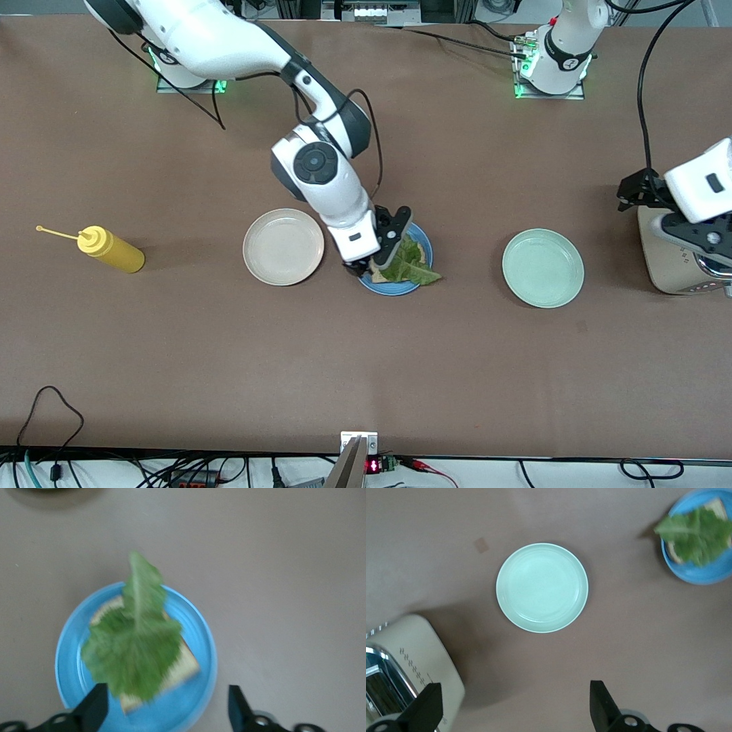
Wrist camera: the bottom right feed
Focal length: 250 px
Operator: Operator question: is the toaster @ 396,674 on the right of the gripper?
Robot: No.
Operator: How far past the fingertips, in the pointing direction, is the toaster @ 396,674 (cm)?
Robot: Roughly 23.9 centimetres ahead of the tips.
